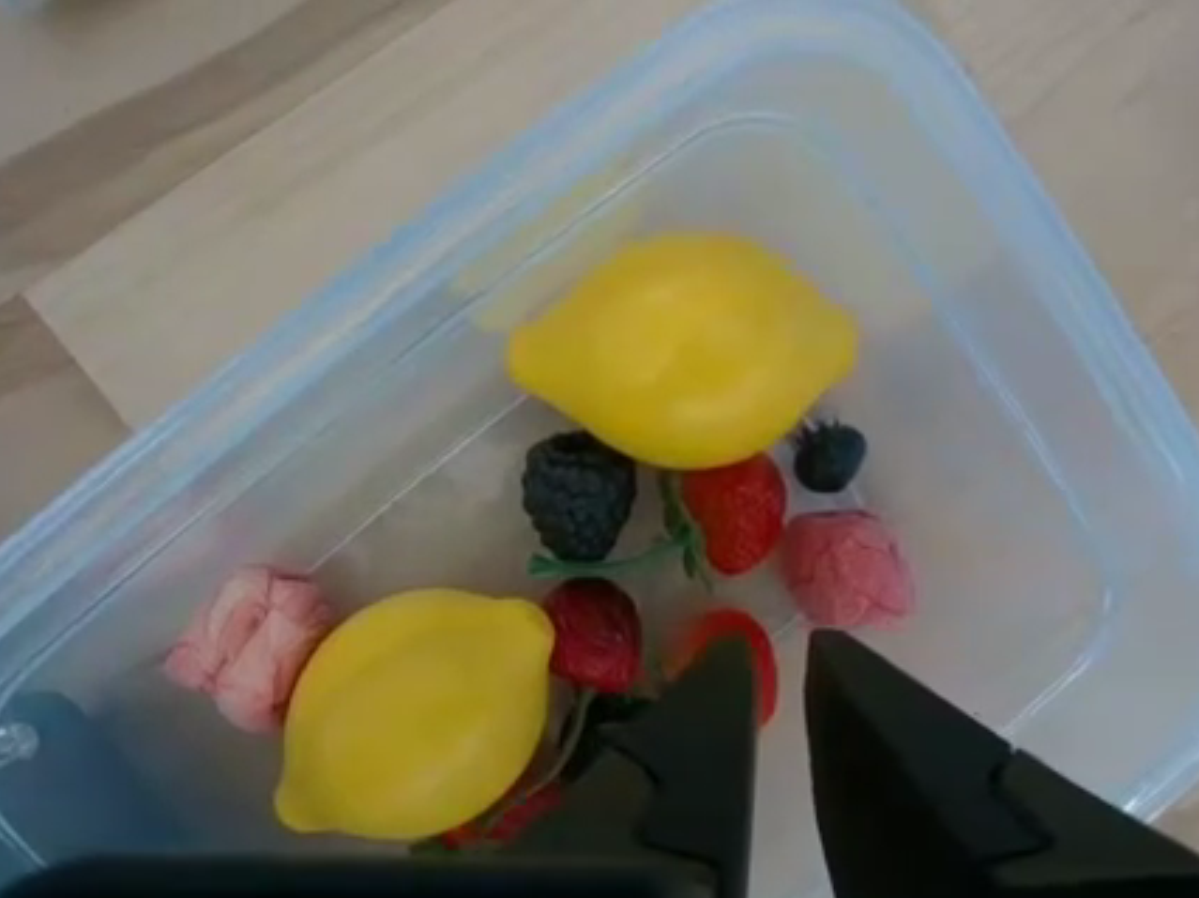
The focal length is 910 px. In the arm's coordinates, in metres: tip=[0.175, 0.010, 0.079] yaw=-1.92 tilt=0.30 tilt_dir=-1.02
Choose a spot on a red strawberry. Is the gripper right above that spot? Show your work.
Red strawberry: pixel (595, 660)
Spot straight below the gripper: (642, 556)
Gap right in the picture ≈ -0.012 m
Gap up in the picture ≈ -0.018 m
Picture right, in the arm's axes = (cos(yaw), sin(yaw)) = (cos(-1.92), sin(-1.92)) = (-0.342, -0.940)
Picture up, in the arm's axes = (-sin(yaw), cos(yaw)) = (0.940, -0.342)
Move = gap right · picture right + gap up · picture up = -0.012 · (-0.342, -0.940) + (-0.018) · (0.940, -0.342) = (-0.013, 0.017) m
Goal = tip + move = (0.175, 0.010) + (-0.013, 0.017) = (0.162, 0.027) m
Length of the move = √((-0.013)² + 0.017²) = 0.021 m
Lined up (within 0.02 m)? 0.021 ≥ 0.02, so no
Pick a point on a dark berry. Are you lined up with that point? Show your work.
Dark berry: pixel (578, 474)
Spot straight below the gripper: (642, 556)
Gap right in the picture ≈ -0.014 m
Gap up in the picture ≈ 0.018 m
Picture right, in the arm's axes = (cos(yaw), sin(yaw)) = (cos(-1.92), sin(-1.92)) = (-0.342, -0.940)
Picture up, in the arm's axes = (-sin(yaw), cos(yaw)) = (0.940, -0.342)
Move = gap right · picture right + gap up · picture up = -0.014 · (-0.342, -0.940) + 0.018 · (0.940, -0.342) = (0.022, 0.007) m
Goal = tip + move = (0.175, 0.010) + (0.022, 0.007) = (0.197, 0.017) m
Length of the move = √(0.022² + 0.007²) = 0.023 m
Lined up (within 0.02 m)? 0.023 ≥ 0.02, so no
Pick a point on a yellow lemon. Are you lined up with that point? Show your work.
Yellow lemon: pixel (420, 696)
Spot straight below the gripper: (642, 556)
Gap right in the picture ≈ -0.044 m
Gap up in the picture ≈ -0.019 m
Picture right, in the arm's axes = (cos(yaw), sin(yaw)) = (cos(-1.92), sin(-1.92)) = (-0.342, -0.940)
Picture up, in the arm's axes = (-sin(yaw), cos(yaw)) = (0.940, -0.342)
Move = gap right · picture right + gap up · picture up = -0.044 · (-0.342, -0.940) + (-0.019) · (0.940, -0.342) = (-0.003, 0.048) m
Goal = tip + move = (0.175, 0.010) + (-0.003, 0.048) = (0.172, 0.058) m
Length of the move = √((-0.003)² + 0.048²) = 0.048 m
Lined up (within 0.02 m)? 0.048 ≥ 0.02, so no
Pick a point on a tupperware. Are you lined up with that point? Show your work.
Tupperware: pixel (690, 147)
Spot straight below the gripper: (642, 556)
Gap right in the picture ≈ 0.013 m
Gap up in the picture ≈ 0.085 m
Picture right, in the arm's axes = (cos(yaw), sin(yaw)) = (cos(-1.92), sin(-1.92)) = (-0.342, -0.940)
Picture up, in the arm's axes = (-sin(yaw), cos(yaw)) = (0.940, -0.342)
Move = gap right · picture right + gap up · picture up = 0.013 · (-0.342, -0.940) + 0.085 · (0.940, -0.342) = (0.075, -0.041) m
Goal = tip + move = (0.175, 0.010) + (0.075, -0.041) = (0.250, -0.031) m
Length of the move = √(0.075² + (-0.041)²) = 0.085 m
Lined up (within 0.02 m)? 0.085 ≥ 0.02, so no
